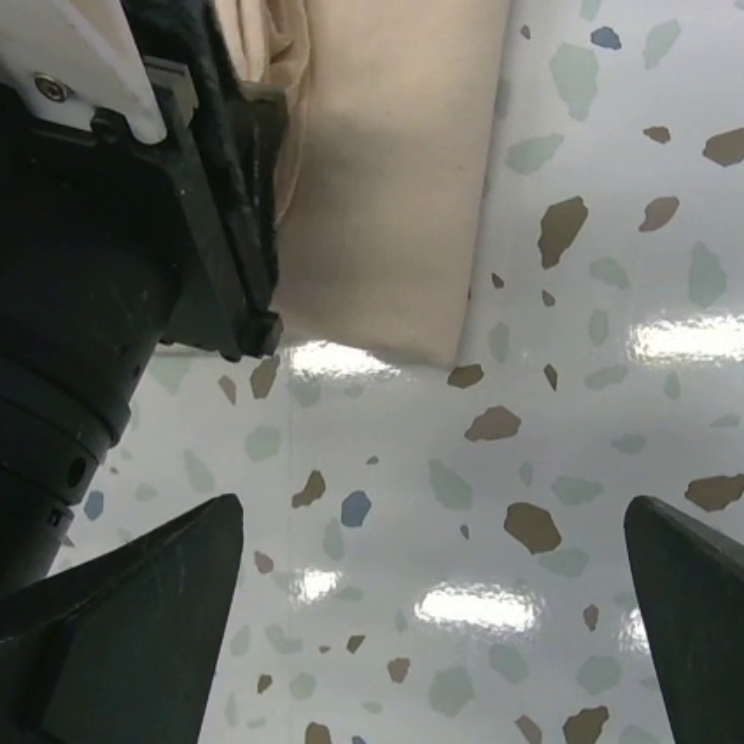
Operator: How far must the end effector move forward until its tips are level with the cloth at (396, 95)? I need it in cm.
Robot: 14.4 centimetres
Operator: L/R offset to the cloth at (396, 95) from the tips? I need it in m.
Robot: left 0.013 metres
